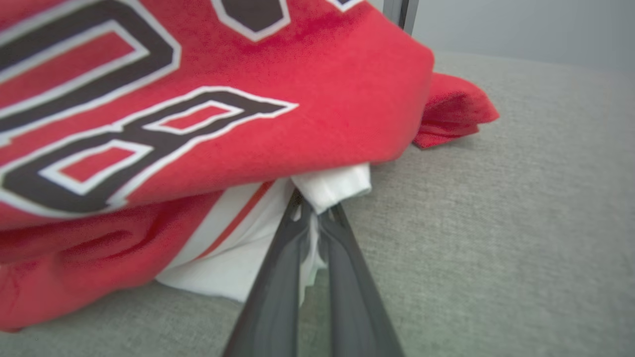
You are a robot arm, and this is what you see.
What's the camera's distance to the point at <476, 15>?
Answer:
about 42.2 cm
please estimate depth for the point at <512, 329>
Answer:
about 8.5 cm
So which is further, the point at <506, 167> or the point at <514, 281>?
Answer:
the point at <506, 167>
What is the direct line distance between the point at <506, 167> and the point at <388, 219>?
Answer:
about 7.7 cm
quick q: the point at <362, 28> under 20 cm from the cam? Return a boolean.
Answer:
true
